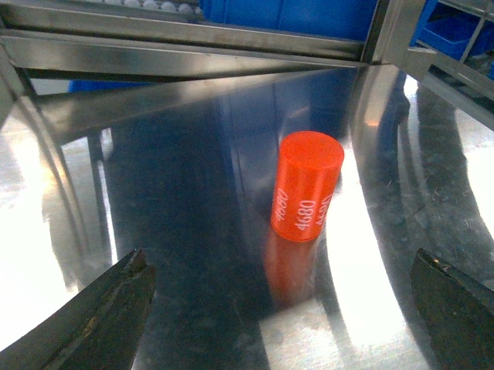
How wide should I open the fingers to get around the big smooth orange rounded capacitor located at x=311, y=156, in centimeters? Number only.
4.4

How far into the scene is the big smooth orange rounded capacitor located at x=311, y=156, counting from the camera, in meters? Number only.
0.228

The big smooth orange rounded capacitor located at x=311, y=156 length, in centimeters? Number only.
9.6

